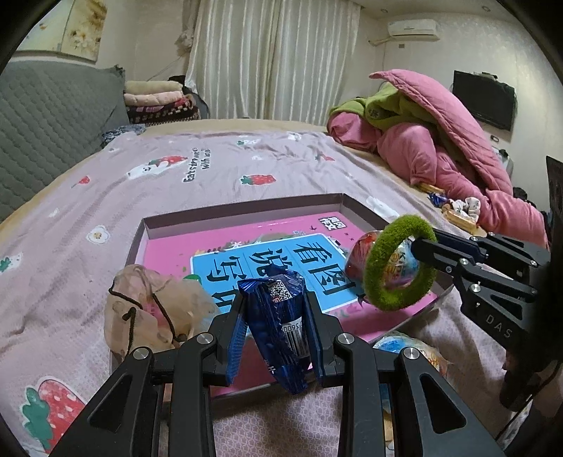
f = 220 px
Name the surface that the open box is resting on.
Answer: A bed with a patterned sheet
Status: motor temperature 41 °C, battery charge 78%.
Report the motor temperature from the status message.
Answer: 41 °C
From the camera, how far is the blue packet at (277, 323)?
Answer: 9.6 cm
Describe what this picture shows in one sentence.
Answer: A black gripper reaches over an open box with a pink and blue printed inside and a shiny dark blue packet, with more packets in and around the box and a bedroom behind.
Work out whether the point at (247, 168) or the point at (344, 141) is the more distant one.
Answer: The point at (344, 141)
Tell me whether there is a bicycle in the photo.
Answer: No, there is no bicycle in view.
